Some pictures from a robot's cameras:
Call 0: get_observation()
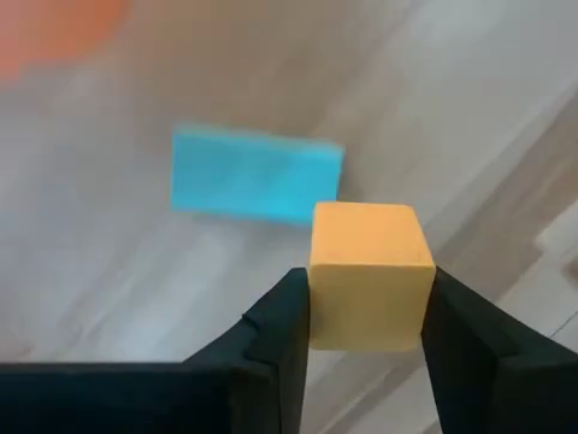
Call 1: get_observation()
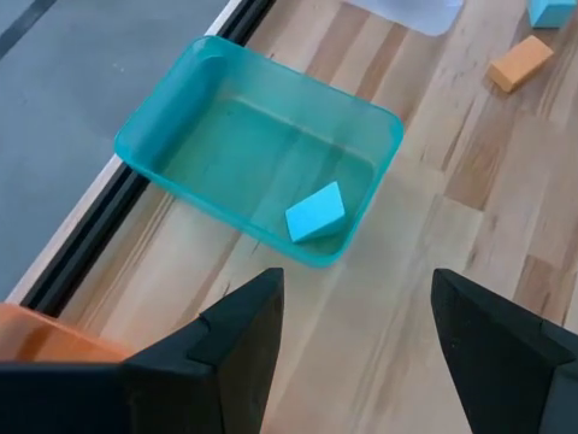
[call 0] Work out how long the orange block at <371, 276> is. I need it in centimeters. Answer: close to 4 cm
